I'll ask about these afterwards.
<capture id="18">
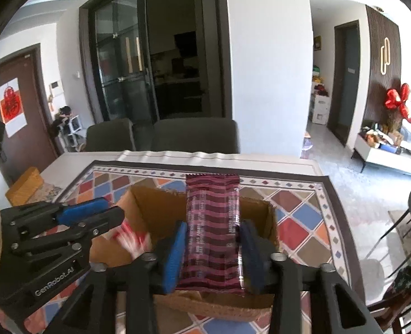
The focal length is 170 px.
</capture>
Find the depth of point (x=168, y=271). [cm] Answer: 6.6
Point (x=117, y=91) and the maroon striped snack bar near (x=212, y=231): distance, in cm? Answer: 189.9
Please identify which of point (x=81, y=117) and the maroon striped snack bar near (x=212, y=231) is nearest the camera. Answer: maroon striped snack bar near (x=212, y=231)
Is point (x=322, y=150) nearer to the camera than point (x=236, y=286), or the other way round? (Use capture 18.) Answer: point (x=236, y=286)
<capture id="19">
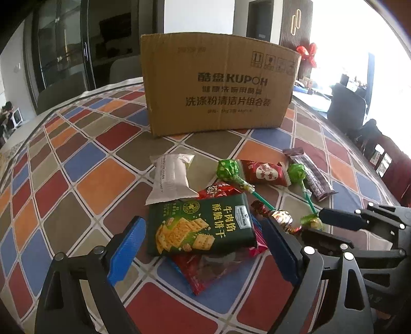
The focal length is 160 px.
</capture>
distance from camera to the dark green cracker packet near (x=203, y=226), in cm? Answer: 11.1
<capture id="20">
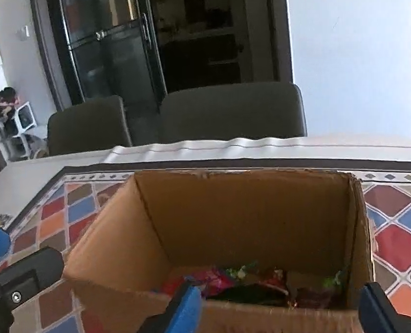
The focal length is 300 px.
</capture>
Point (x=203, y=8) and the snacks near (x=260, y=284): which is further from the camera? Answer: point (x=203, y=8)
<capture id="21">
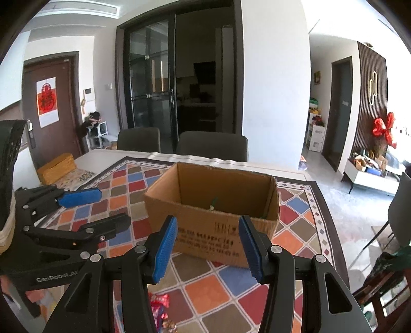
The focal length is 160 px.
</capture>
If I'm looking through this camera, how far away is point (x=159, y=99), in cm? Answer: 160.6
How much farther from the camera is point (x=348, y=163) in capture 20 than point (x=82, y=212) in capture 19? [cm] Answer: 37.6
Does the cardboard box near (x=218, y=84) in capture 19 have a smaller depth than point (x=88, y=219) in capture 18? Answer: no
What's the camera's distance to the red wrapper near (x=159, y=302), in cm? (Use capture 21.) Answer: 20.6
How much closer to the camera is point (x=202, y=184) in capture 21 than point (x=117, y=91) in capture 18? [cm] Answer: 114.7
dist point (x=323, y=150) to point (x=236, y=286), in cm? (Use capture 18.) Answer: 254.3
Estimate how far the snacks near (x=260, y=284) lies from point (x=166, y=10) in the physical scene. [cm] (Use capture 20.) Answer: 371.5
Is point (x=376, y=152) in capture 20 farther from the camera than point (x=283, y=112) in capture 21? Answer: no
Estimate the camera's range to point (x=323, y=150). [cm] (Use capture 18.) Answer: 201.5
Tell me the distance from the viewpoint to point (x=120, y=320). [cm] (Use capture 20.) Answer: 21.3
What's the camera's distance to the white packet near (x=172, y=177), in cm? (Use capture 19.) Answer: 14.3
